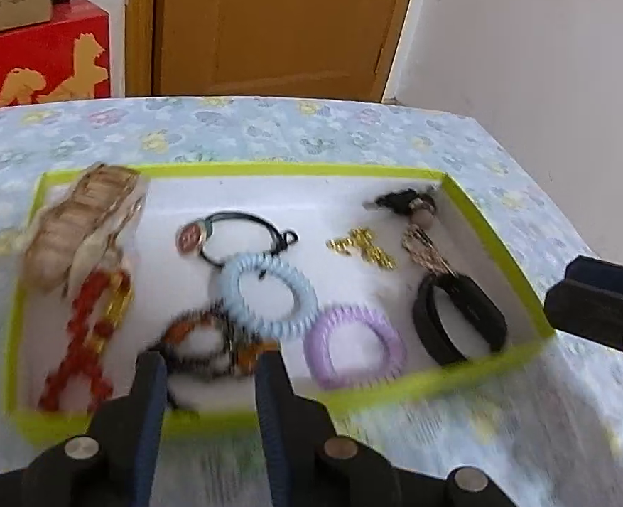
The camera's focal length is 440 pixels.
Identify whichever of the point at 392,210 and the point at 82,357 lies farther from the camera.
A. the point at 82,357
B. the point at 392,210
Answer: B.
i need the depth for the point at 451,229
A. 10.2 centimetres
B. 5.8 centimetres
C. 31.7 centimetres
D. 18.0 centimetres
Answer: C.
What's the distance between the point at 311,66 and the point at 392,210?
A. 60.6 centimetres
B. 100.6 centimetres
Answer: B.
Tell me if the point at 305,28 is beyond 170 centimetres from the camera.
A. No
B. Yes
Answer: A.
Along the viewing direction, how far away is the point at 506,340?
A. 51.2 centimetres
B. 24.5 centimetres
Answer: B.
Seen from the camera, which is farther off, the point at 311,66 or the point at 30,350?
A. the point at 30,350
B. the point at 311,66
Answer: B.
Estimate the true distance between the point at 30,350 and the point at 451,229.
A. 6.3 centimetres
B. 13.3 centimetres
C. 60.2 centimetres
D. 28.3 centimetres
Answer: D.
